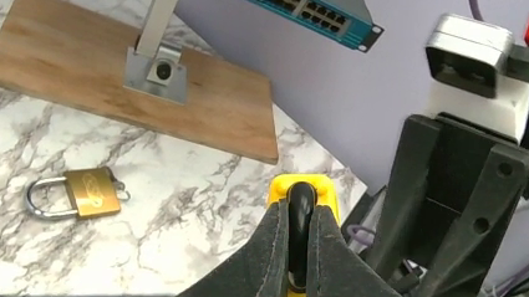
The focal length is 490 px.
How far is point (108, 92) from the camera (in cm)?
71.7
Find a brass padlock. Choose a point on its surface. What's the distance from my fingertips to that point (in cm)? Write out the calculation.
Where the fingertips would meet: at (303, 216), depth ≈ 14.9 cm
Brass padlock: at (95, 193), depth ≈ 59.7 cm
Forward = object depth − fingertip depth = 59.7 − 14.9 = 44.8 cm
Right of the fingertips ≈ -27.6 cm
Down from the fingertips ≈ 2.8 cm
Total distance = √(forward² + right² + down²) = √(44.8² + (-27.6)² + 2.8²) = 52.7 cm
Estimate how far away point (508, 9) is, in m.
0.751
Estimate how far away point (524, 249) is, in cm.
89.5
